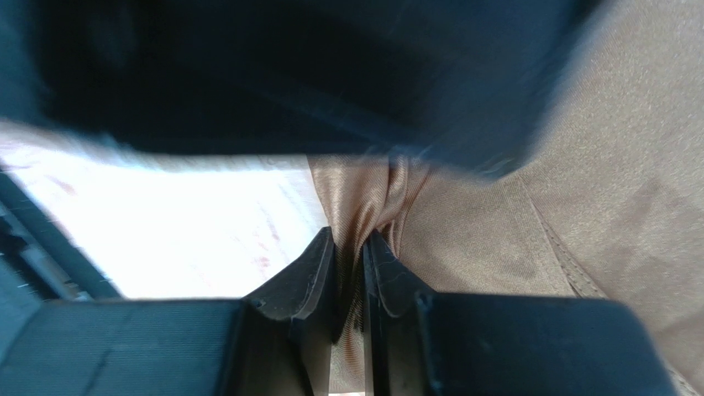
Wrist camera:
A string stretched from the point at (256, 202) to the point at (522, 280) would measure 0.120 m.
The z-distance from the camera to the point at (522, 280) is 0.151 m.
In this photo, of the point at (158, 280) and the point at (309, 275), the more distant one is the point at (158, 280).
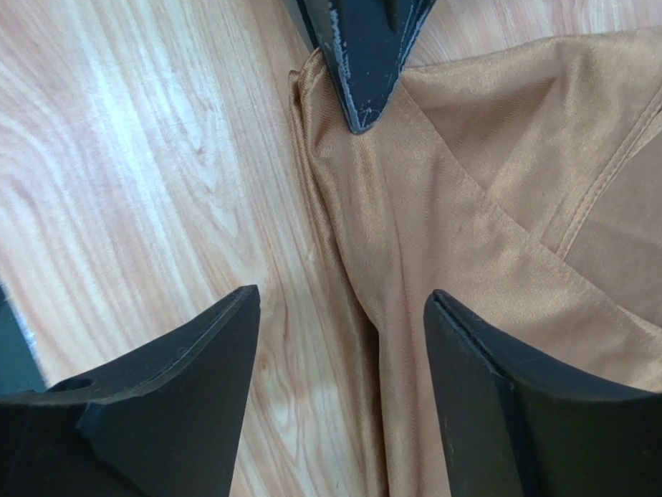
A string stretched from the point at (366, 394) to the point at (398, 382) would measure 0.016 m.
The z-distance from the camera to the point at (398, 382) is 0.195 m.
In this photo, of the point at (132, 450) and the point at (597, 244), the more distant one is the point at (597, 244).
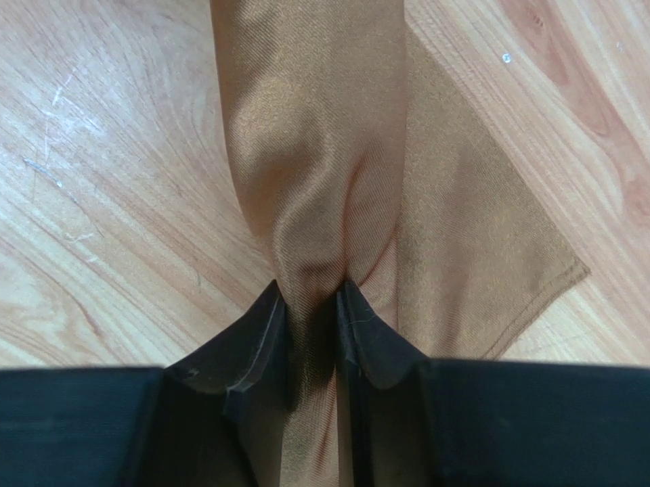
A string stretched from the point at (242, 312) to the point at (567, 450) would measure 0.131 m.
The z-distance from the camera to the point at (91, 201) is 0.133 m.
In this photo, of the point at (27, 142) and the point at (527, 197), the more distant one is the point at (527, 197).
